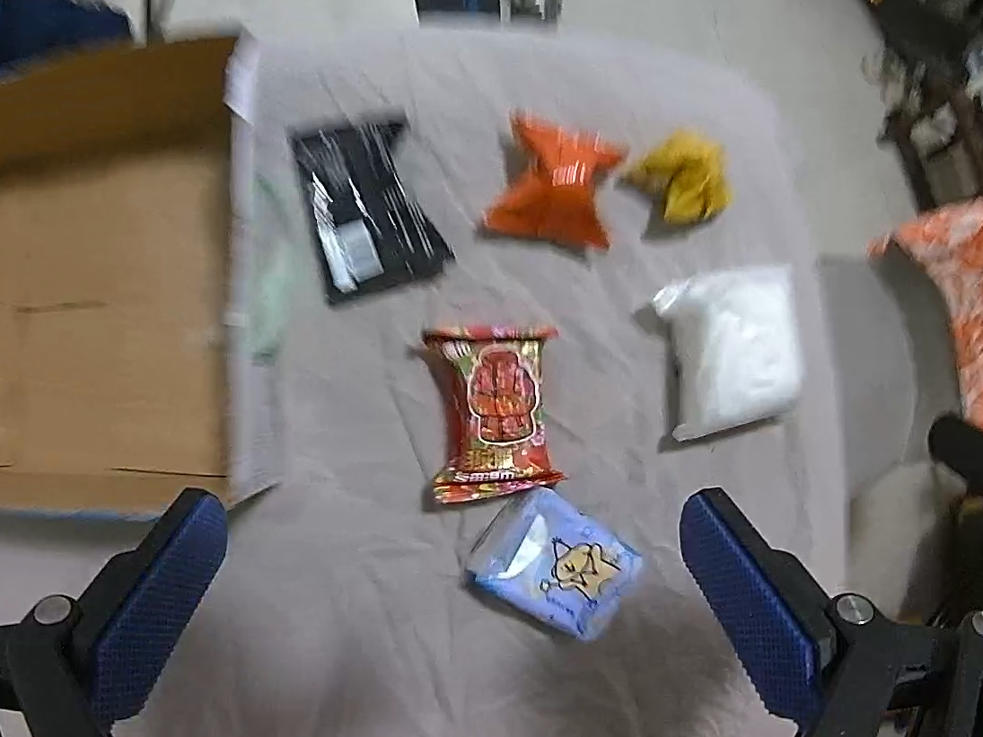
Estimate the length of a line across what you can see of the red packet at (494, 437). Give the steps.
True span ≈ 10.2 cm
Edges: (488, 327), (498, 497)
Apparent span = sqrt((498 - 488)^2 + (497 - 327)^2) = 170 px
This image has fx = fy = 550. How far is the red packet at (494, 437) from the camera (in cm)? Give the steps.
Distance = focal length * true span / apparent span = 550 * 10.2 / 170 = 33.0 cm
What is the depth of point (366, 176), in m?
0.35
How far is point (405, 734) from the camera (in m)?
0.29
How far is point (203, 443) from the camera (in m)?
0.31
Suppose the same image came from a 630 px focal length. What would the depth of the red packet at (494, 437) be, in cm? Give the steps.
Distance = focal length * true span / apparent span = 630 * 10.2 / 170 = 37.8 cm
